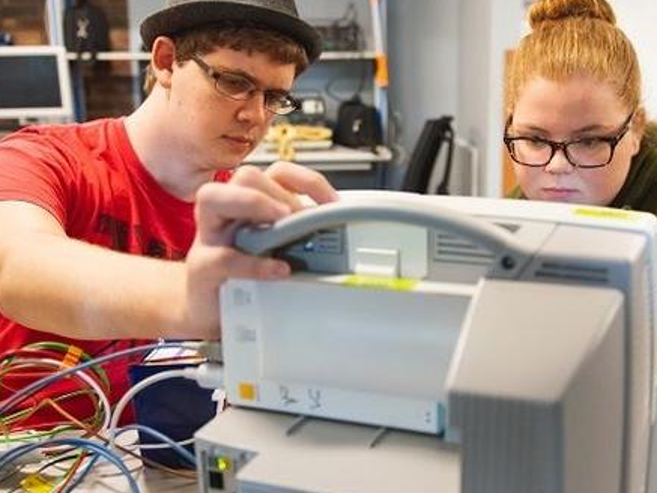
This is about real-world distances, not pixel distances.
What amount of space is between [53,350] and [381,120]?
323 cm

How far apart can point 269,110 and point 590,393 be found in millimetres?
954

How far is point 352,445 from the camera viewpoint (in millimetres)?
628

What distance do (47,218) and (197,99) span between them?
0.33 meters

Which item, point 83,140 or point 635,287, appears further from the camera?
point 83,140

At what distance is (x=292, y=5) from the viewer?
131 cm

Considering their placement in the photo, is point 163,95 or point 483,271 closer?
point 483,271

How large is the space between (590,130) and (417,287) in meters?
0.52

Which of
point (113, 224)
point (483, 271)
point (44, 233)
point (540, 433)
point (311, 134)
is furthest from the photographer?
point (311, 134)

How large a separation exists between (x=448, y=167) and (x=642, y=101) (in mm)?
2518

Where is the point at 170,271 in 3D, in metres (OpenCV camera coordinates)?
(-0.15, 0.02, 0.79)

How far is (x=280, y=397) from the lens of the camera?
68 centimetres

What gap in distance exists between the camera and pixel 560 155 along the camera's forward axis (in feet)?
3.40

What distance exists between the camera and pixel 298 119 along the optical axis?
4209mm

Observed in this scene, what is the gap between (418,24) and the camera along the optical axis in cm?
454

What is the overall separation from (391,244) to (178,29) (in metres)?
0.82

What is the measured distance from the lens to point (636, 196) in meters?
1.05

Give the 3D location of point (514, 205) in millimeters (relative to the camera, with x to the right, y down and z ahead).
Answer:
(151, -34, 648)

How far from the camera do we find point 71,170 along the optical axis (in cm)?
131

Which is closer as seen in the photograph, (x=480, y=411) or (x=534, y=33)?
(x=480, y=411)

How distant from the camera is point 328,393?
2.14 feet

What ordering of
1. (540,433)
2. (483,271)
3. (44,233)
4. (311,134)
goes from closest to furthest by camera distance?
1. (540,433)
2. (483,271)
3. (44,233)
4. (311,134)

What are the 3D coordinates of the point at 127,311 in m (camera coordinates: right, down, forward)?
(-0.20, 0.07, 0.83)
